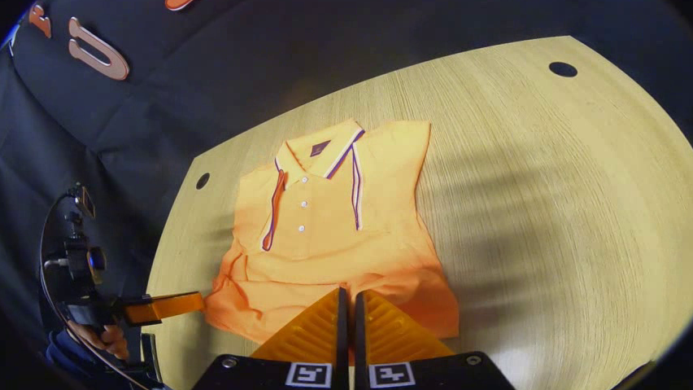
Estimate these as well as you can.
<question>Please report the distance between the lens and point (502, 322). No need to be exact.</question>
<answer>approx. 18 centimetres</answer>
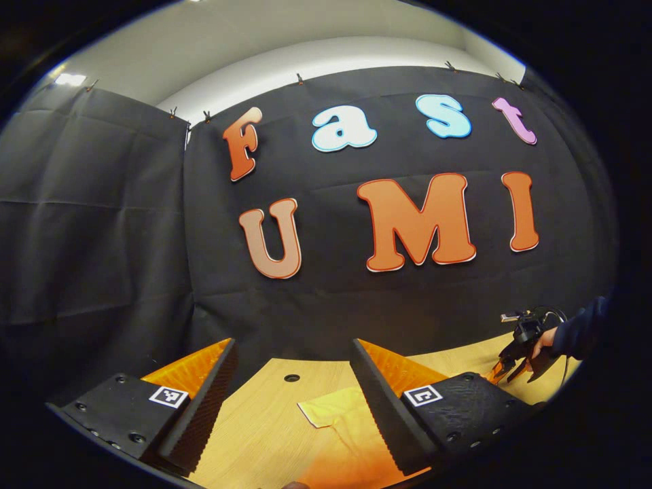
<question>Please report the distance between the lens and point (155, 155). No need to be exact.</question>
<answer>approx. 52 centimetres</answer>
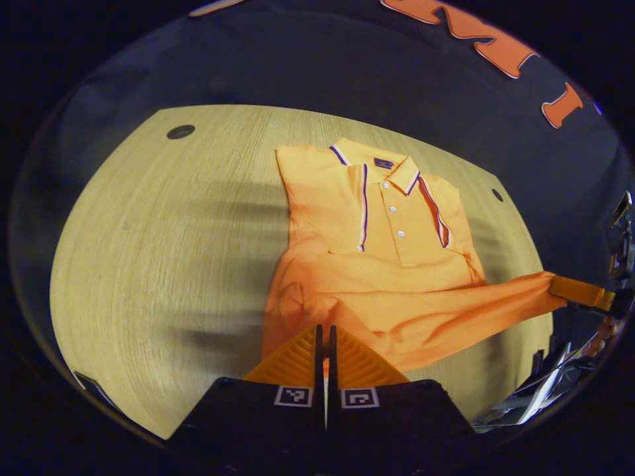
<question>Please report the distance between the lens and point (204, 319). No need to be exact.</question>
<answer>approx. 18 centimetres</answer>
